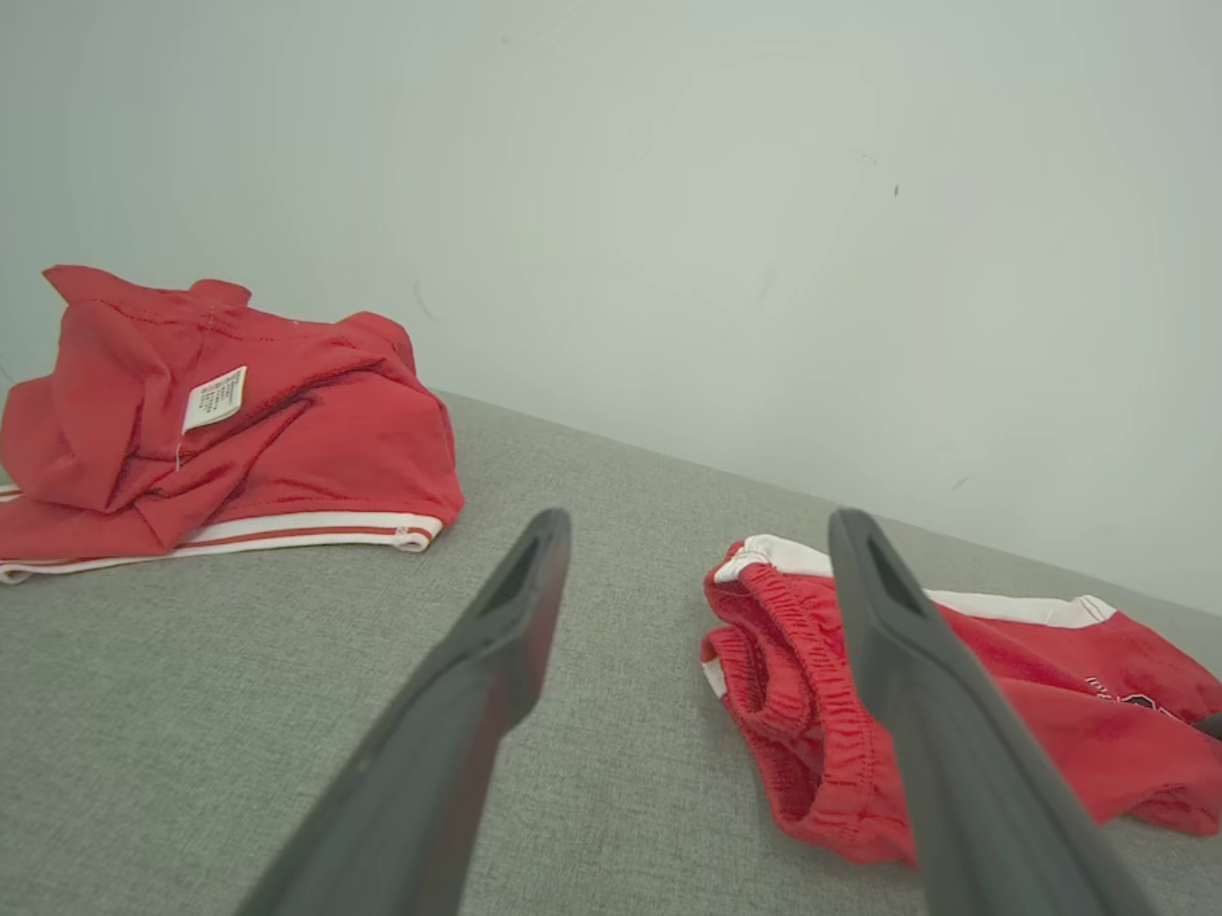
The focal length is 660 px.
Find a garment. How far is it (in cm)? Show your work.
Pixel: (230, 429)
Opposite edges: (2, 427), (431, 393)
Size in pixels = √((431 - 2)² + (427 - 393)²) = 430 px
Real size ≈ 18.2 cm
Depth = focal length · real size / size in pixels = 660 · 18.2 / 430 = 27.9 cm
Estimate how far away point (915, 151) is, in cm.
56.4
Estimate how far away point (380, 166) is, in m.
0.583
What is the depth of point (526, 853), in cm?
20.1
